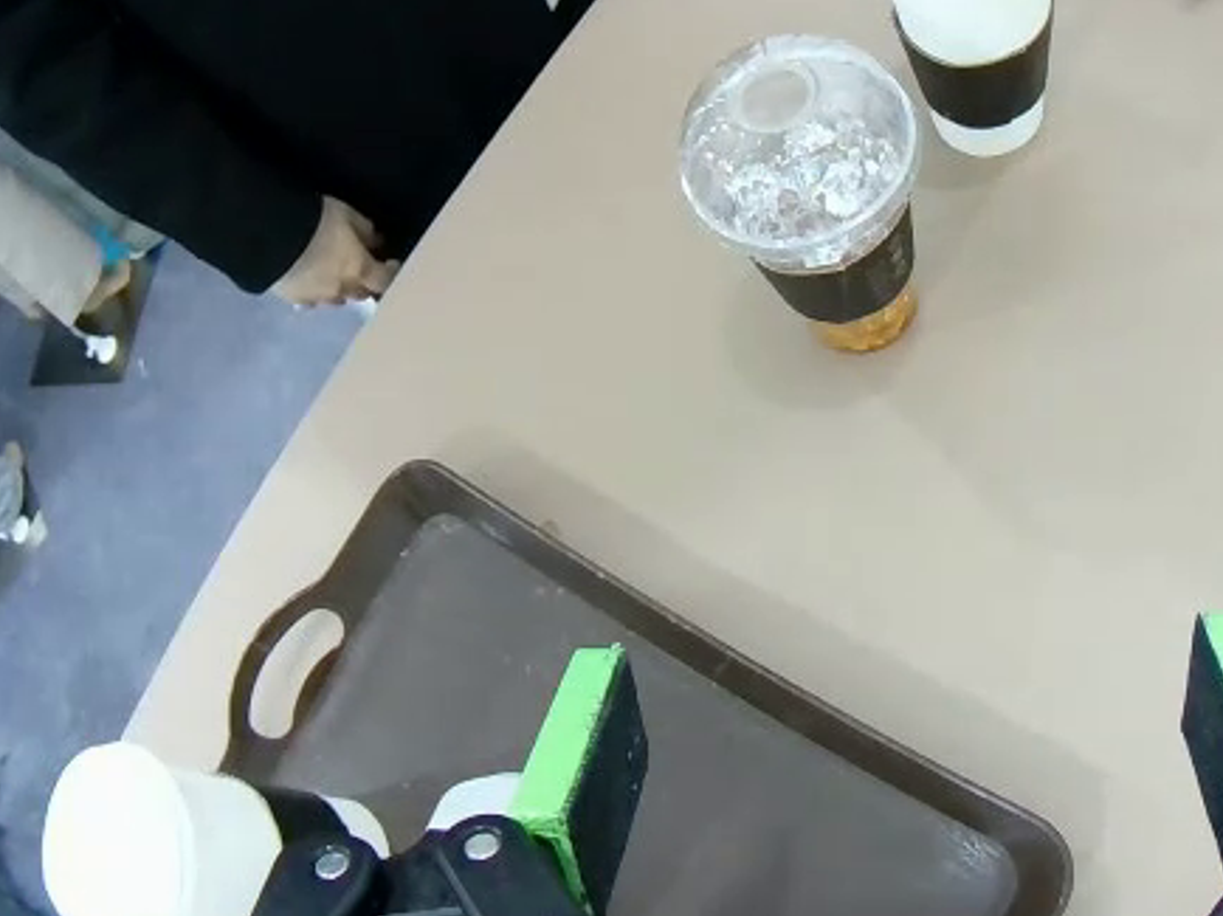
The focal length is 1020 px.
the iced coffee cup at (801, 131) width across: 8 cm
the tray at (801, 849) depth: 41 cm
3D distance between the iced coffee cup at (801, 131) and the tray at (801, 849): 30 cm
